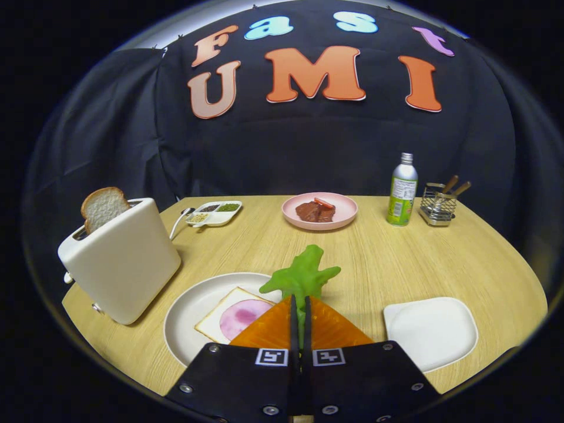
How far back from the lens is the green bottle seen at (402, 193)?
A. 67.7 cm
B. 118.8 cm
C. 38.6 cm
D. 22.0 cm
C
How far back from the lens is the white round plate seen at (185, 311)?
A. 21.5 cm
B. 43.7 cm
A
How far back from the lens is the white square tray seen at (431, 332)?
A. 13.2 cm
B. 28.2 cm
A
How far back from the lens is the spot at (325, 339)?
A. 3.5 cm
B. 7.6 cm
B
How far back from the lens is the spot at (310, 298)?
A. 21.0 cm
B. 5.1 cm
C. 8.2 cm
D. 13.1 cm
D
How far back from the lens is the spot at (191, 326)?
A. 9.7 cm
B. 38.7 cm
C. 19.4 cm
C
